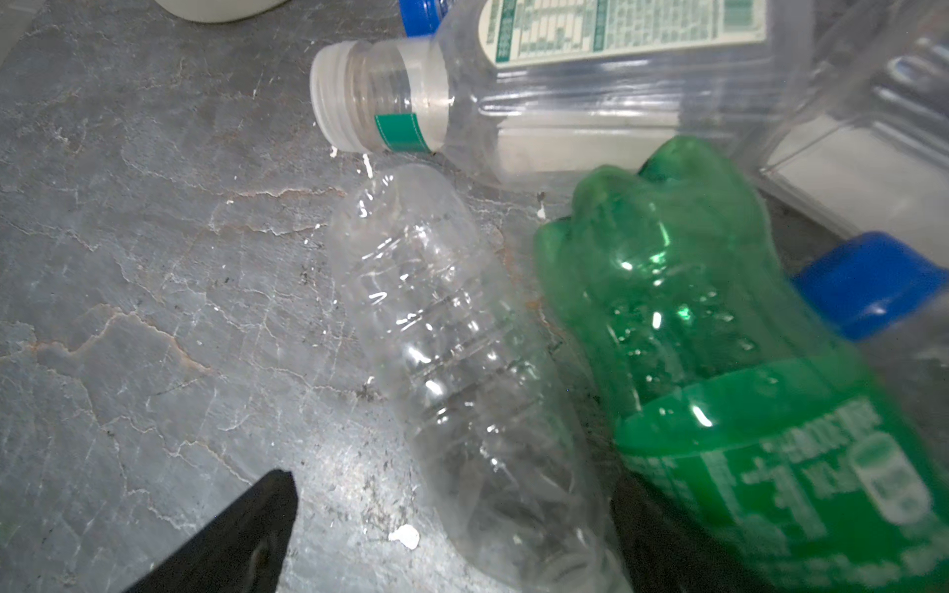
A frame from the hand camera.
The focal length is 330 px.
Estimate the gripper-frame move that brings the fingertips to the green bottle at (693, 308).
a) 0.06m right / 0.05m down / 0.00m forward
b) 0.06m left / 0.05m up / 0.00m forward
c) 0.06m right / 0.05m up / 0.00m forward
d) 0.06m left / 0.05m down / 0.00m forward

c

